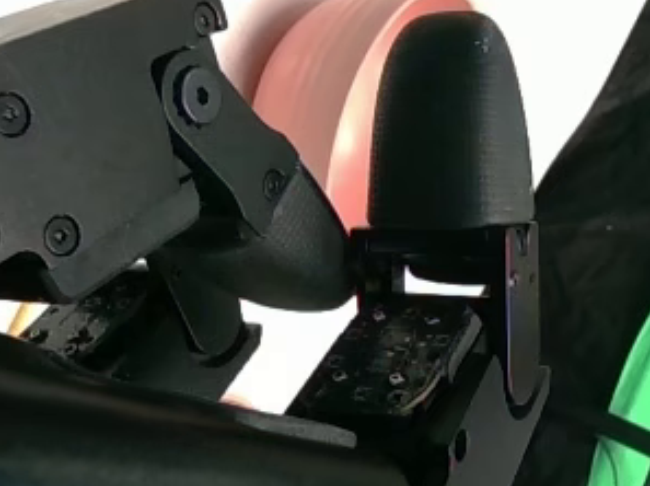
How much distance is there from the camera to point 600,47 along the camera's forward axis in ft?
2.249

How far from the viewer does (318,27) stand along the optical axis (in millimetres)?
322

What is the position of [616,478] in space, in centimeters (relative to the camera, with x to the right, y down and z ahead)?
(33.0, 26.8, 94.2)

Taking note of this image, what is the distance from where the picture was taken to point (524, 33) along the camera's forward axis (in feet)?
1.841

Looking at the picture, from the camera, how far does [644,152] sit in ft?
2.974

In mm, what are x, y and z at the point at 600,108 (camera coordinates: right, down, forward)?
(302, -148, 924)

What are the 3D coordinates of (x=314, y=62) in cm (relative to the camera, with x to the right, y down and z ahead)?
(-0.3, -6.5, 31.7)

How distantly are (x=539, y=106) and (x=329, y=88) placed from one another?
0.347 m

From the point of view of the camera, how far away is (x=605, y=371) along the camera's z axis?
890 millimetres

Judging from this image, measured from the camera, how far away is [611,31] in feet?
2.293

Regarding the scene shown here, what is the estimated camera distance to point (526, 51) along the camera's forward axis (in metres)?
0.572

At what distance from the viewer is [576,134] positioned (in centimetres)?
91.3

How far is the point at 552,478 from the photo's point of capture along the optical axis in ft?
2.891
